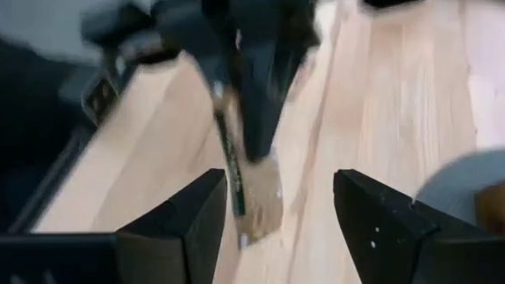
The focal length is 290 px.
(1) Where's the packet located at (247, 190) relative to the claw, left or right?
Solution: left
(2) How far must the jaws travel forward to reach the level of the packet located at (247, 190) in cm? Round it.
Solution: 1
